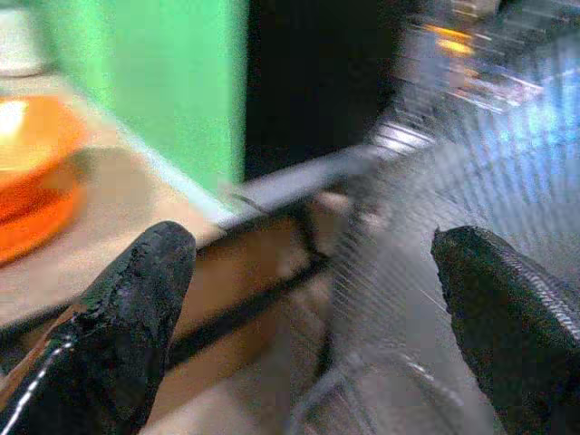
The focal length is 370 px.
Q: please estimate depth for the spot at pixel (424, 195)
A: Roughly 0.252 metres from the viewpoint.
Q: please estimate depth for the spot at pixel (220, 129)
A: Roughly 0.304 metres from the viewpoint.
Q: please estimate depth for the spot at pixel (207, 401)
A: Roughly 0.829 metres from the viewpoint.
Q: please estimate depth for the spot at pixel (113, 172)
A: Roughly 0.390 metres from the viewpoint.
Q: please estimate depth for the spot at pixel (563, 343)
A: Roughly 0.058 metres from the viewpoint.
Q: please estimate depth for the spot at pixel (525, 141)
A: Roughly 0.202 metres from the viewpoint.
